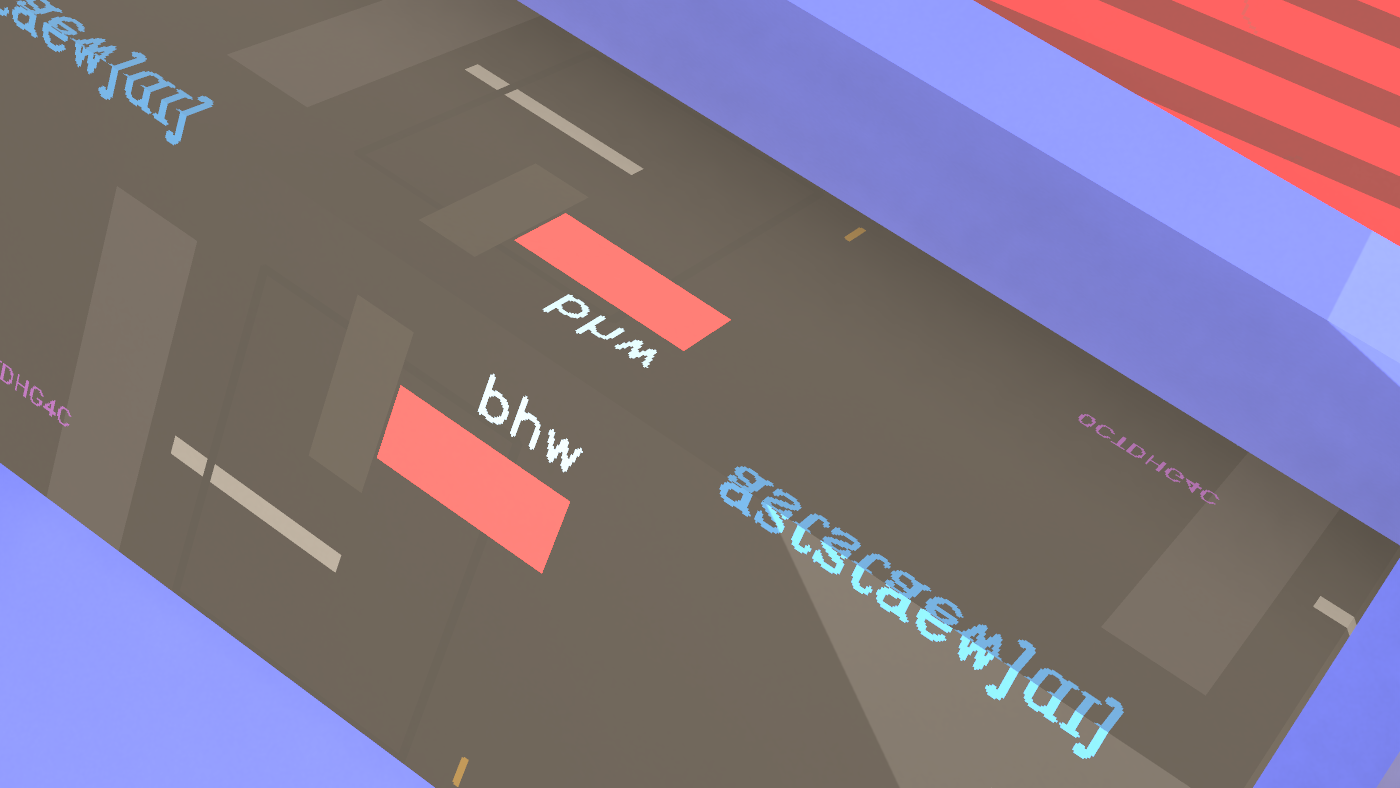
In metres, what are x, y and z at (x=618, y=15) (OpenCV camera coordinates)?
(-0.013, -0.061, 0.370)

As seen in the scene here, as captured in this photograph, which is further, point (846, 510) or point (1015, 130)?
point (1015, 130)

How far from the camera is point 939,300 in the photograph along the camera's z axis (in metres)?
0.318

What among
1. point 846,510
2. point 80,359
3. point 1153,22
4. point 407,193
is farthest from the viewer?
point 1153,22

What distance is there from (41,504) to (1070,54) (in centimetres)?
19.0

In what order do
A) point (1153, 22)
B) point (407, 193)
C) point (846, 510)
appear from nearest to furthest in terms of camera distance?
point (846, 510)
point (407, 193)
point (1153, 22)

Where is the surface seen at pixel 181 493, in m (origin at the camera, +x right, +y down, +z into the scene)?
(-0.071, 0.014, 0.316)

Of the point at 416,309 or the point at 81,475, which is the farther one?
the point at 81,475

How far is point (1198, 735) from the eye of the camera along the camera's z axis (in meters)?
0.258

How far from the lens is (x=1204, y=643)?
0.896 ft

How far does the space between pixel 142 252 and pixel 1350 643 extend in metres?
0.189

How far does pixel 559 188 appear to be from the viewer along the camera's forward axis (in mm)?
307

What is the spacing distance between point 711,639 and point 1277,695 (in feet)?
0.220

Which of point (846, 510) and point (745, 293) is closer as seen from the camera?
point (846, 510)

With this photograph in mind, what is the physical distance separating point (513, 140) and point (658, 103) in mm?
31

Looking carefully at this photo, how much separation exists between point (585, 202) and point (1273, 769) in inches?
5.42

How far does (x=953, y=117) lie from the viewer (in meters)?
0.316

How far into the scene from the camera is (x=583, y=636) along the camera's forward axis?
288mm

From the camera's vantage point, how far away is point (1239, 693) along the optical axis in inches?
10.53

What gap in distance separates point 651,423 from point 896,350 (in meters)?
0.046

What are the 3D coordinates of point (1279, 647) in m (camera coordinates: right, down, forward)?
(0.070, 0.031, 0.278)

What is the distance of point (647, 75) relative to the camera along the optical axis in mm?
388

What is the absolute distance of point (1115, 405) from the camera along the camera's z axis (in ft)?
1.020
